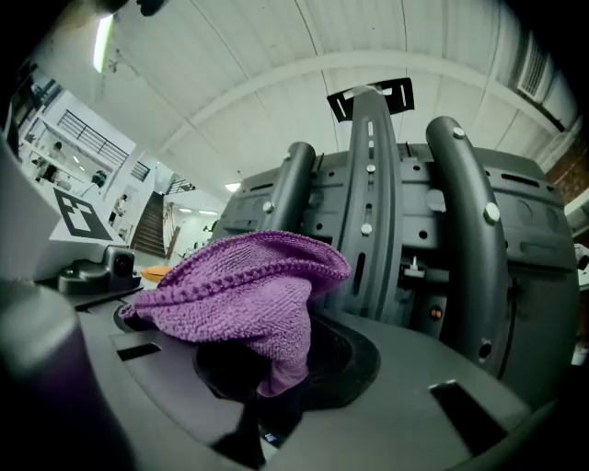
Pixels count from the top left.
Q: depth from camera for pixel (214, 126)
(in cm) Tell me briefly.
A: Pixel (214, 126) has a depth from the camera of 150.6 centimetres.
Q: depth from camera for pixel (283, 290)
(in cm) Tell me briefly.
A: Pixel (283, 290) has a depth from the camera of 7.1 centimetres.
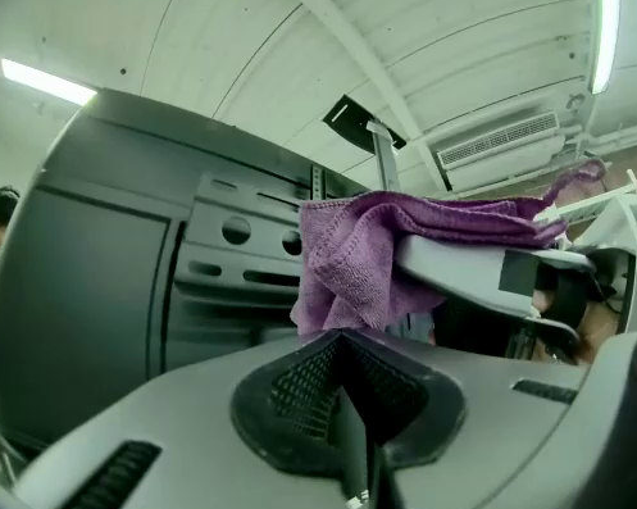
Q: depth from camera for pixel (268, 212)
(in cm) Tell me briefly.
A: Pixel (268, 212) has a depth from the camera of 21.8 centimetres.
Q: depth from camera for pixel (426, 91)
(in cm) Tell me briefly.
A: Pixel (426, 91) has a depth from the camera of 110.8 centimetres.
